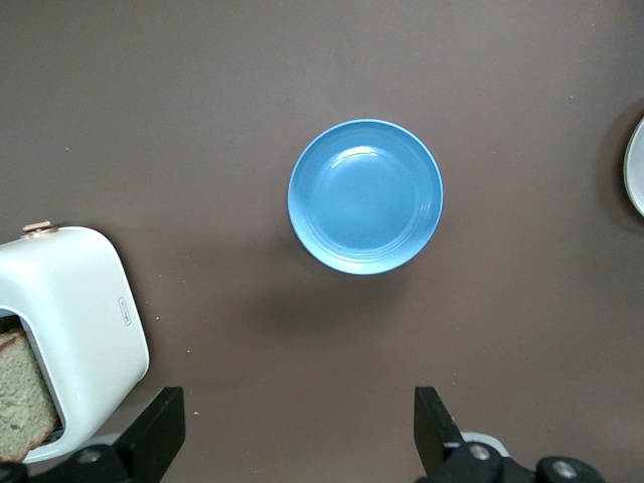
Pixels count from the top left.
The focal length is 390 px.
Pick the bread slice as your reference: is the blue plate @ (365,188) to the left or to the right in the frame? right
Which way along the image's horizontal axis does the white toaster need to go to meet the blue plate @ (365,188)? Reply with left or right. right
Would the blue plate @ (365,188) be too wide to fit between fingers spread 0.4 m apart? nope
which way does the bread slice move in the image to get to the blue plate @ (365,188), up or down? up
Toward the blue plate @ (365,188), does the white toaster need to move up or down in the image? up
